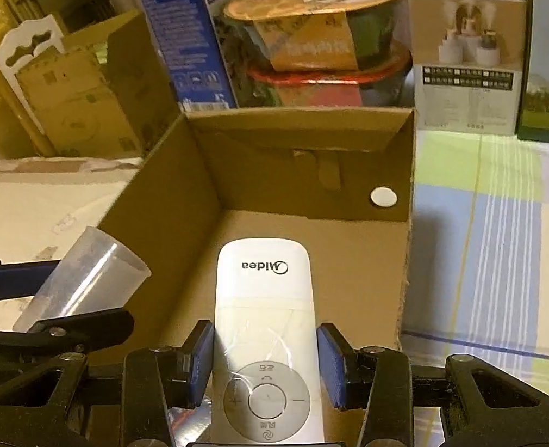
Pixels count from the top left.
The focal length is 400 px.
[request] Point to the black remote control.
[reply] I can't tell, because I don't see any black remote control.
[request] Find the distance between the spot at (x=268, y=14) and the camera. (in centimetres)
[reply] 39.4 centimeters.
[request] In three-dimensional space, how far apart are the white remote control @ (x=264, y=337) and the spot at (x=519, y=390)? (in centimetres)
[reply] 8.7 centimeters.
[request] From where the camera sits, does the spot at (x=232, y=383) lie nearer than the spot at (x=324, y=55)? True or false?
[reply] True.
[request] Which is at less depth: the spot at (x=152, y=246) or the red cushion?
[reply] I can't see the red cushion here.
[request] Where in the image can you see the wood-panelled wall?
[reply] The camera can't see the wood-panelled wall from here.
